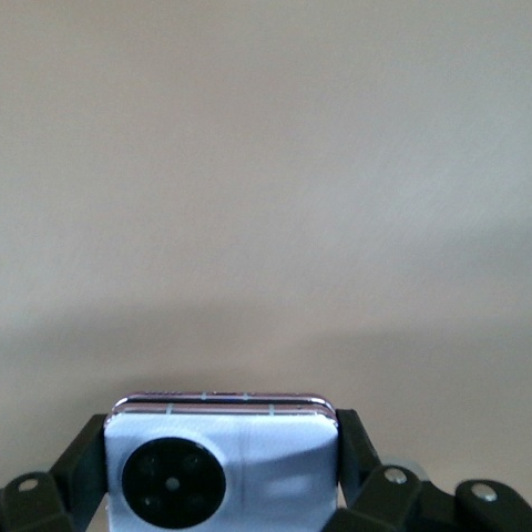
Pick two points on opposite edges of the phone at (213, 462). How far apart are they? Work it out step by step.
True span ≈ 7.1 cm
Edges: (106, 462), (337, 462)
Span in the image = 337 − 106 = 231 px
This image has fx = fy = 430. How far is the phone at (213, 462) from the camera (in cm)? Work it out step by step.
Depth = focal length × true span / span in the image = 430 × 7.1 / 231 = 13.2 cm
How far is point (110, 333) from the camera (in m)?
0.269
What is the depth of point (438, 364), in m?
0.266
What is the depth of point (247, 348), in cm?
26.8
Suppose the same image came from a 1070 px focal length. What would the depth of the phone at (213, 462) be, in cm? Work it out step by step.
Depth = focal length × true span / span in the image = 1070 × 7.1 / 231 = 32.9 cm
